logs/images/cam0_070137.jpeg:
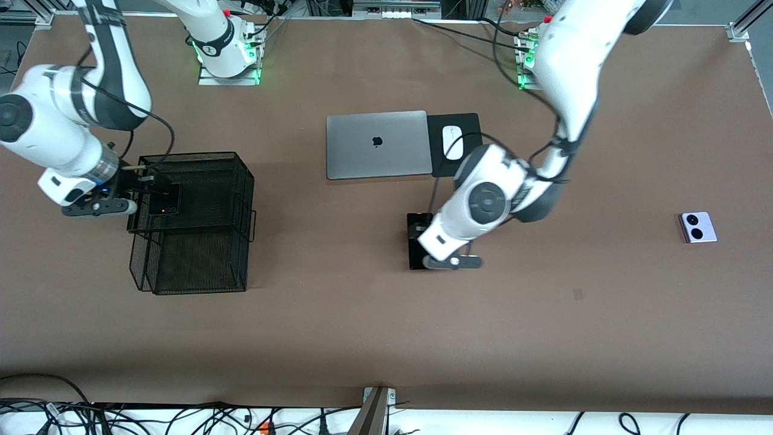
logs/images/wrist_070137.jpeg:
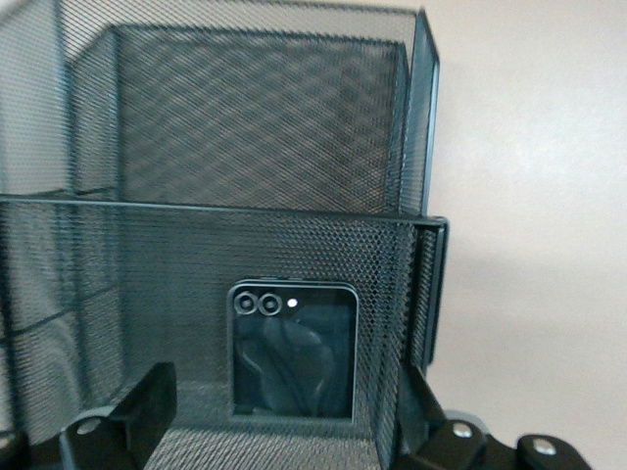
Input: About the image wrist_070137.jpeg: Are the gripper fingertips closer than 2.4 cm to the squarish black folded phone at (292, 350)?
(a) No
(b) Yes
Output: a
